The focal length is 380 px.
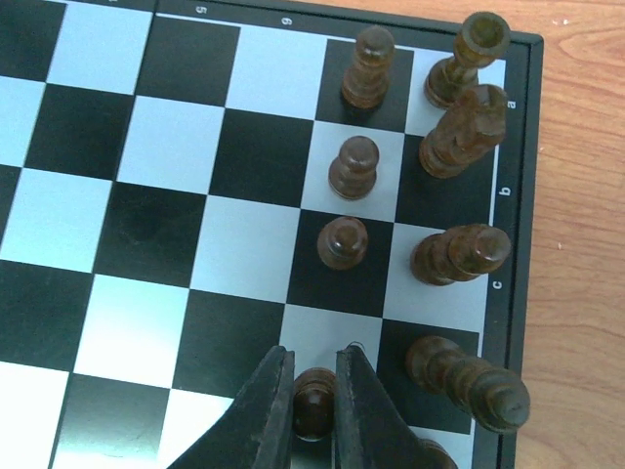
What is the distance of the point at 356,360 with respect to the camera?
8.0cm

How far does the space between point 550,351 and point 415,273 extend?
0.064 meters

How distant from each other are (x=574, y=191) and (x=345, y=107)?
9.5 centimetres

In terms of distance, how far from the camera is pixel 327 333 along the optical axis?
12.3 centimetres

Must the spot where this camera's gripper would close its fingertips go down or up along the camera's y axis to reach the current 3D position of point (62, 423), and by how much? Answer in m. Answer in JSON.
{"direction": "down", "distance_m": 0.026}

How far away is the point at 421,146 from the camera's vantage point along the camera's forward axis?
0.423 feet

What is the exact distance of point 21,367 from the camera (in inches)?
4.77

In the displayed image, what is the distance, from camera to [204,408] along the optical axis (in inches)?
4.71

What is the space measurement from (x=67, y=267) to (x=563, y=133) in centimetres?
19.0

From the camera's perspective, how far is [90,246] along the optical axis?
0.415ft

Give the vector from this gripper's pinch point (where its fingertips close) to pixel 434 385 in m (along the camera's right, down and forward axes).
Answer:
(0.033, 0.009, 0.012)

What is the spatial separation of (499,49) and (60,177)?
0.473 feet

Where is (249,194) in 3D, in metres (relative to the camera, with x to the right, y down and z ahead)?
(-0.021, -0.013, 0.129)

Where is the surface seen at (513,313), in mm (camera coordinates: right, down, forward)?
(65, 26, 124)

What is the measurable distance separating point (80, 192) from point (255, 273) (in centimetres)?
6.6

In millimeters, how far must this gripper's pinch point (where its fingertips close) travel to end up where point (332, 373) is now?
15

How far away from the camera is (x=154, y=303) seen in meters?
0.124

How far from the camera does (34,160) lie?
0.131 m

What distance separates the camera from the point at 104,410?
0.119m

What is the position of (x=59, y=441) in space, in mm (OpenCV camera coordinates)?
(-79, 65, 118)

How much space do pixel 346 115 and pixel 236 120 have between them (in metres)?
0.038

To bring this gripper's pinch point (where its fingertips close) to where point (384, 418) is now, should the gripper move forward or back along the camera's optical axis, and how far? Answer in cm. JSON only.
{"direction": "back", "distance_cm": 3.7}
